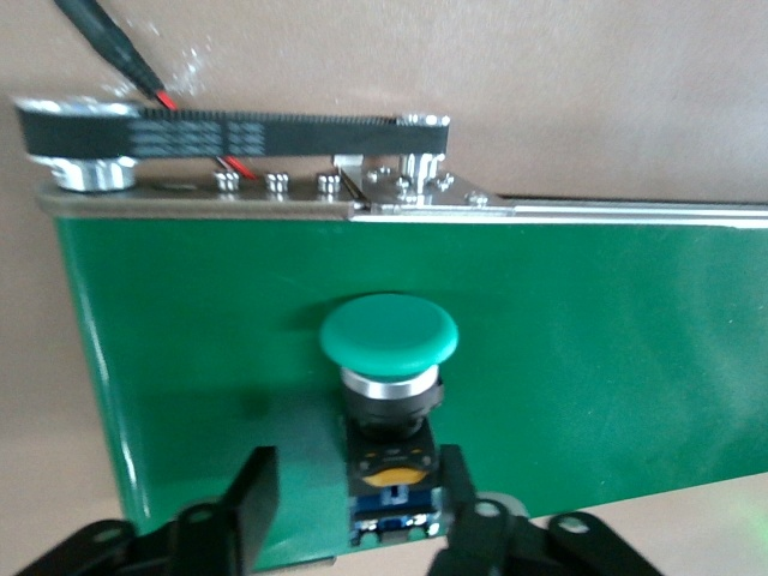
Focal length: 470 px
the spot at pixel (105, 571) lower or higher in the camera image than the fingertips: Lower.
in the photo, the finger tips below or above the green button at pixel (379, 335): Below.
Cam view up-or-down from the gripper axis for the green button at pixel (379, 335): Up.
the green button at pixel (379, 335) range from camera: 13 cm.
